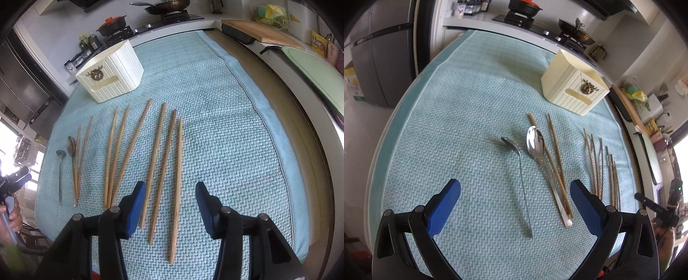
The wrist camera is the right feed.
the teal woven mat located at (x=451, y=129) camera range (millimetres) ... 214
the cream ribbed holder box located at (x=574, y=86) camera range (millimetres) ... 289
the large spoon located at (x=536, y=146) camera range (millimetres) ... 243
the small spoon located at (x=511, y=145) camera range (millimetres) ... 236
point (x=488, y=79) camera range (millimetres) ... 300
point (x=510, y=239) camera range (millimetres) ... 161
